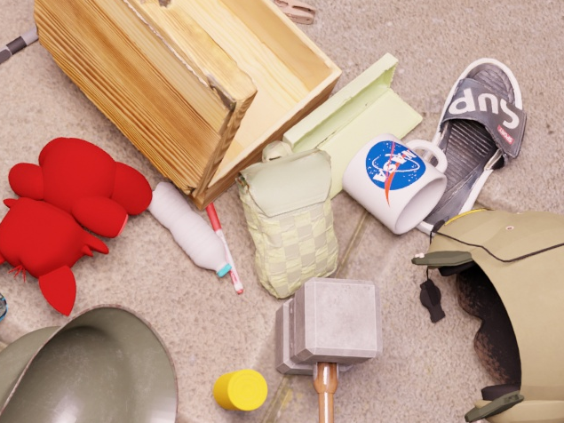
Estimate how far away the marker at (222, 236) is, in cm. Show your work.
Opposite edges: (208, 204), (241, 294)
True size across the line of sight ~ 12.1 cm
Size in pixels = sqrt((241 - 208)**2 + (294 - 204)**2) = 96 px
Focal length ~ 810 px
Depth = focal length * true size / size in pixels = 810 * 12.1 / 96 = 102.1 cm
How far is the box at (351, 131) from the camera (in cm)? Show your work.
Opposite edges: (291, 149), (397, 59)
True size across the line of sight ~ 17.7 cm
Size in pixels = sqrt((397 - 291)**2 + (149 - 59)**2) = 139 px
Depth = focal length * true size / size in pixels = 810 * 17.7 / 139 = 103.1 cm
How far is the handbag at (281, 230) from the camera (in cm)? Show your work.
Opposite edges: (275, 141), (290, 296)
True size across the line of sight ~ 18.9 cm
Size in pixels = sqrt((290 - 275)**2 + (296 - 141)**2) = 156 px
Depth = focal length * true size / size in pixels = 810 * 18.9 / 156 = 98.1 cm
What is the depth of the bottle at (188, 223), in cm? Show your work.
Opposite edges: (154, 189), (227, 273)
True size across the line of sight ~ 13.7 cm
Size in pixels = sqrt((227 - 154)**2 + (273 - 189)**2) = 111 px
Depth = focal length * true size / size in pixels = 810 * 13.7 / 111 = 100.0 cm
